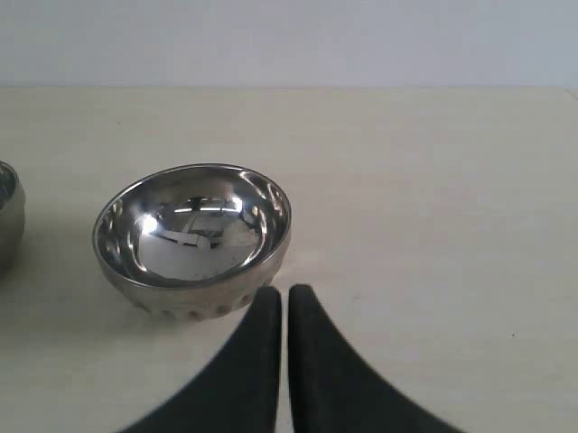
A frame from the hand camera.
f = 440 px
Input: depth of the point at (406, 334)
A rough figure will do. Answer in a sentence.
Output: From the lens, the point at (406, 334) is about 32 centimeters away.
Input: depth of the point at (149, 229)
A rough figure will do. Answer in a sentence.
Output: From the lens, the point at (149, 229) is about 34 centimeters away.
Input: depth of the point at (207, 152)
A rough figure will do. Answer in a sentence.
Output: From the lens, the point at (207, 152) is about 52 centimeters away.
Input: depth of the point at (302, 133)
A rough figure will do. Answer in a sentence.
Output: From the lens, the point at (302, 133) is about 55 centimeters away.
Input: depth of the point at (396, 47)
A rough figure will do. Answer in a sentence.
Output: From the lens, the point at (396, 47) is about 62 centimeters away.
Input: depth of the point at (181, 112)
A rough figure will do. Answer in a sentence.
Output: From the lens, the point at (181, 112) is about 60 centimeters away.
